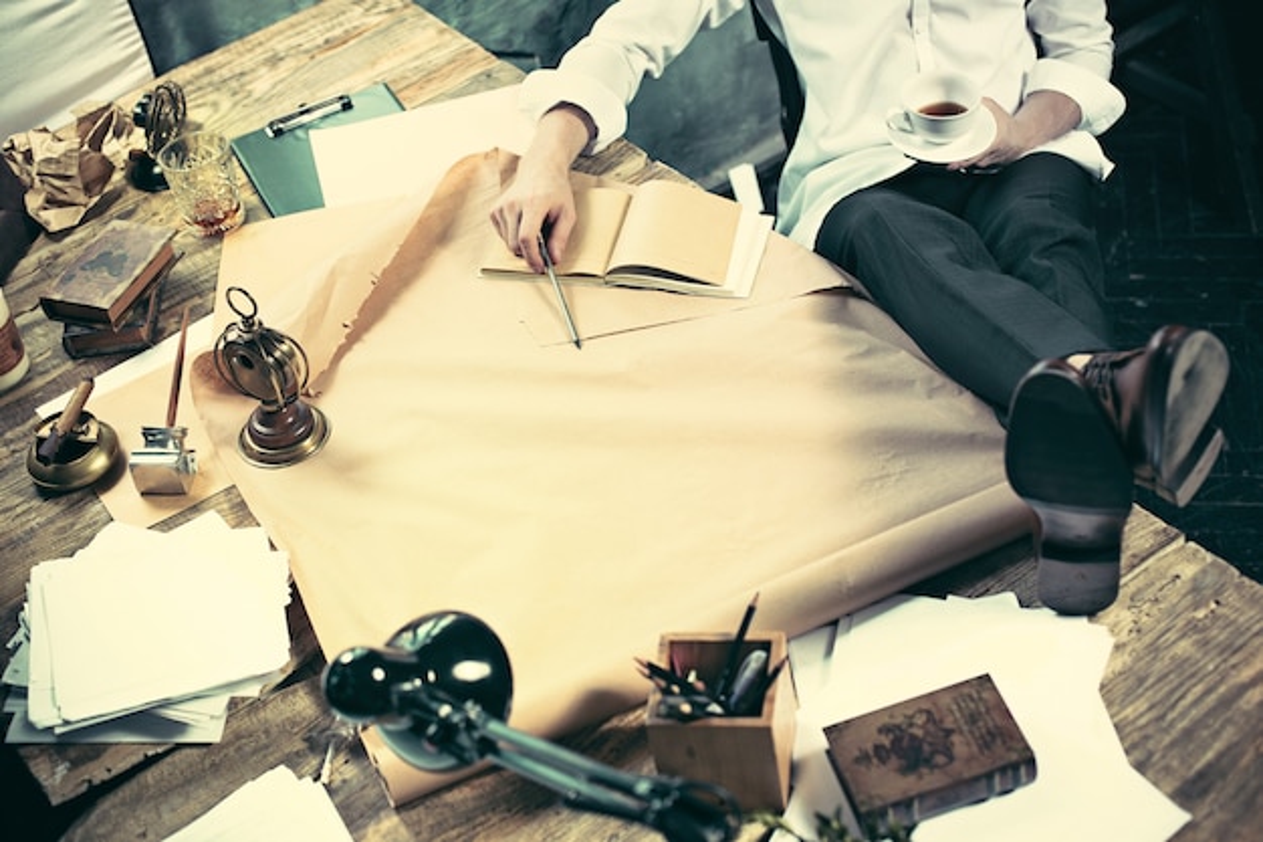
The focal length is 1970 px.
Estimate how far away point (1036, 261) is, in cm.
256.7
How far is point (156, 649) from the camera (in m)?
2.15
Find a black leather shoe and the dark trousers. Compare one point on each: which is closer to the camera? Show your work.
Black leather shoe: pixel (1070, 485), depth ≈ 205.3 cm
Dark trousers: pixel (981, 265), depth ≈ 257.9 cm
Comparison: 205.3 < 257.9
Closer: black leather shoe
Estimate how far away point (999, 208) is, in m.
2.70
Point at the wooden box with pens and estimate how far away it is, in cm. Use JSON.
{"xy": [725, 711], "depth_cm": 191.4}
